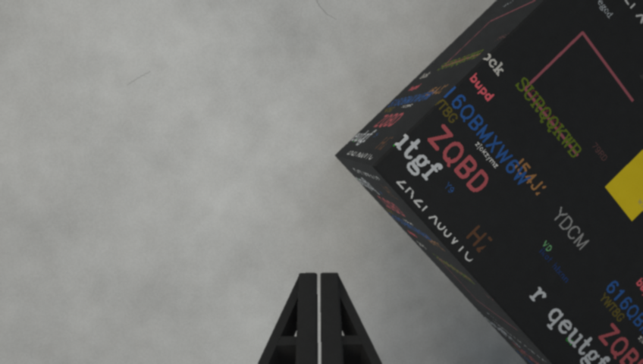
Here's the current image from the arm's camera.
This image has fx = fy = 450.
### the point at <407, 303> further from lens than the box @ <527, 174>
yes

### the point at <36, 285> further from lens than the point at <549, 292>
yes

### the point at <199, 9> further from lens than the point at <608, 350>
yes

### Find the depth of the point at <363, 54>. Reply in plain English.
Approximately 21.7 cm.

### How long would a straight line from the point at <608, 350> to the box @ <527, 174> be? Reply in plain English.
Looks like 7.8 cm.

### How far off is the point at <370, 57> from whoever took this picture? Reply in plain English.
Looks like 21.8 cm.

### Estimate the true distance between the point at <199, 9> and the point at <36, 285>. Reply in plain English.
About 14.6 cm.

